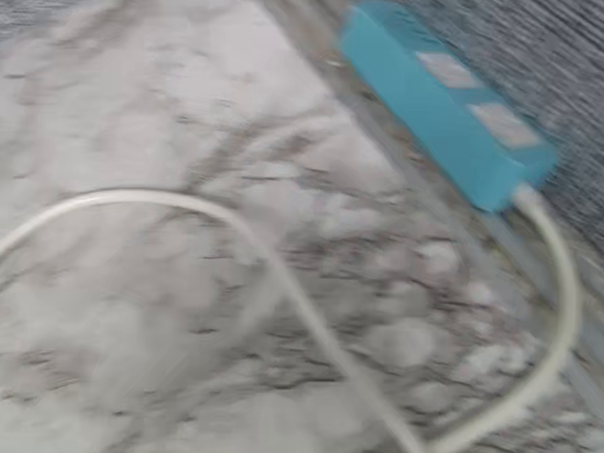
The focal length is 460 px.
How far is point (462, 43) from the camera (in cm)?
28.6
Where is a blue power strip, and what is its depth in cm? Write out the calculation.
Pixel: (484, 141)
Opposite edges: (408, 128), (472, 72)
Size in the image = √((472 - 408)² + (128 - 72)²) = 85 px
Real size ≈ 5.0 cm
Distance from the camera = focal length × real size / size in the image = 460 × 5.0 / 85 = 27.1 cm
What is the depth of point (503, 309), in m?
0.221
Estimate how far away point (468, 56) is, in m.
0.285
